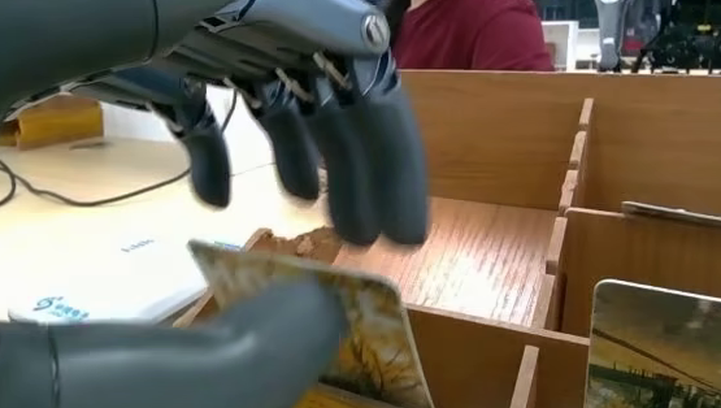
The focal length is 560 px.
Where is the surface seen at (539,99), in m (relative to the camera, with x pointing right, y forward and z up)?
(0.079, 0.249, 0.046)

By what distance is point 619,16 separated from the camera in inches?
75.36

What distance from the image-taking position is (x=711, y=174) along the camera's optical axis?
0.755 ft

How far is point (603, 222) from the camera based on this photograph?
178 millimetres

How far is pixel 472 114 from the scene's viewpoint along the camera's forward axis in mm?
264

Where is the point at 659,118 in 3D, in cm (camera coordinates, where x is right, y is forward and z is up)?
(12.1, 23.2, 3.5)

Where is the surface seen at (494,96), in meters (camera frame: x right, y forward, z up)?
(0.061, 0.257, 0.049)

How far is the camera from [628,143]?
0.239 metres

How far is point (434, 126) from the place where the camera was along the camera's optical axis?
273 mm

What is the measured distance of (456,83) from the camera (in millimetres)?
262

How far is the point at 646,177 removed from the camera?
0.788 feet

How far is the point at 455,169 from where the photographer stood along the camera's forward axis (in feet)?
0.904
